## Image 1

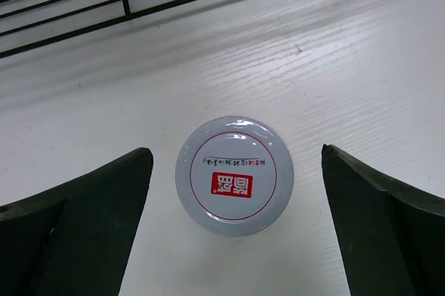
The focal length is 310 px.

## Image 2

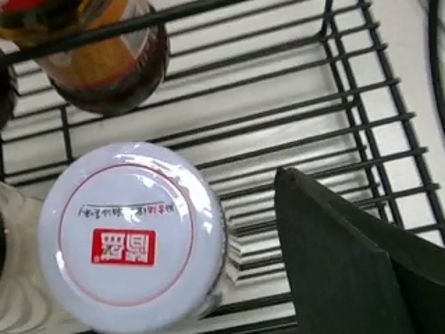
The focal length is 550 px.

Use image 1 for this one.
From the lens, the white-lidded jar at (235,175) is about 15.2 cm away.
